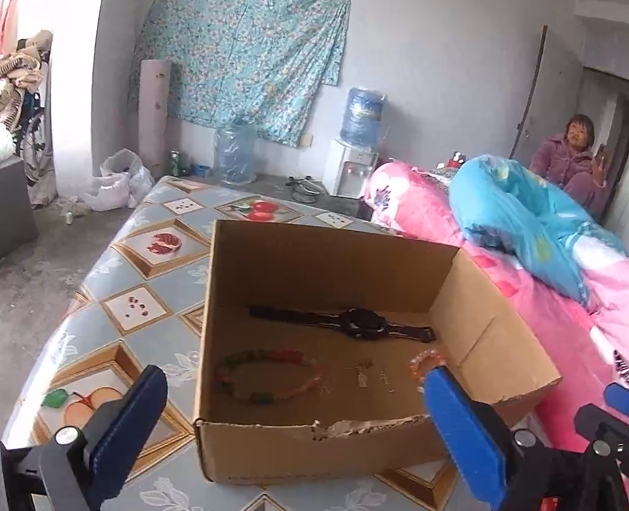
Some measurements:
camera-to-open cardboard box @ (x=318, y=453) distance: 166 millimetres
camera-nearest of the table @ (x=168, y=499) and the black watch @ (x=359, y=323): The table
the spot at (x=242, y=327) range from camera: 336 millimetres
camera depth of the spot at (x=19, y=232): 957 millimetres
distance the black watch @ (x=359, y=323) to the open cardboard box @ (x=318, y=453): 205 millimetres
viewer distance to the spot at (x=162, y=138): 1754 millimetres
